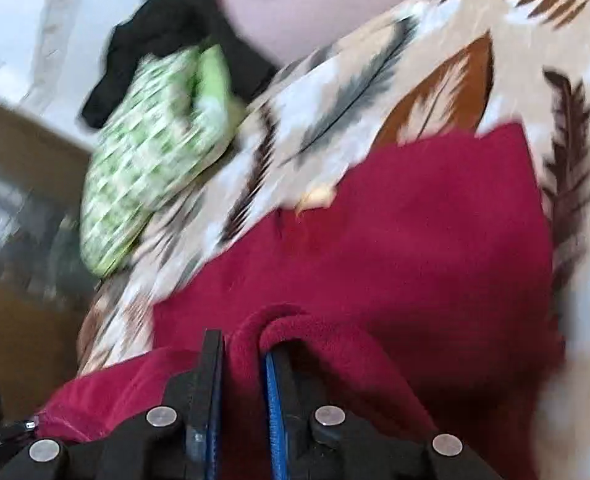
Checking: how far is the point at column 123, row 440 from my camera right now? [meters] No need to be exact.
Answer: 0.06
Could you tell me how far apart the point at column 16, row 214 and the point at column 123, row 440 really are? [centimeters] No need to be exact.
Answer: 131
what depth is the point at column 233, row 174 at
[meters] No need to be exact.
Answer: 0.57
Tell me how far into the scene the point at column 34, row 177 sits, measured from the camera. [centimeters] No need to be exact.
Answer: 108
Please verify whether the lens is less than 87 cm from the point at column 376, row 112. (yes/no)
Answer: yes
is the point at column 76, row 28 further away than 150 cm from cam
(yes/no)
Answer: no
